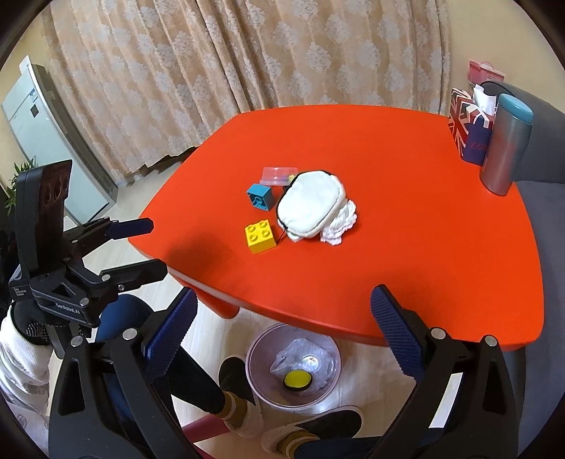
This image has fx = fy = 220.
The surface at (287,352) lies at roughly 0.534 m from the camera.
From where the picture was taken, the surface at (224,286) is about 0.252 m away.
Out of the surface at (161,146) and the surface at (179,164), the one further from the camera is the surface at (179,164).
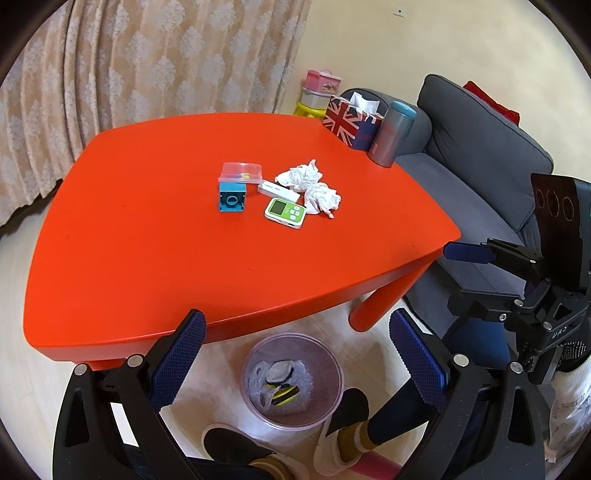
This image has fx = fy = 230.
The surface at (281,106) lies at roughly 1.397 m from the camera.
From where the picture was taken, the surface at (123,164) is about 0.278 m away.
Out of the surface at (358,377) and the surface at (224,434), the one further from the camera is the surface at (358,377).
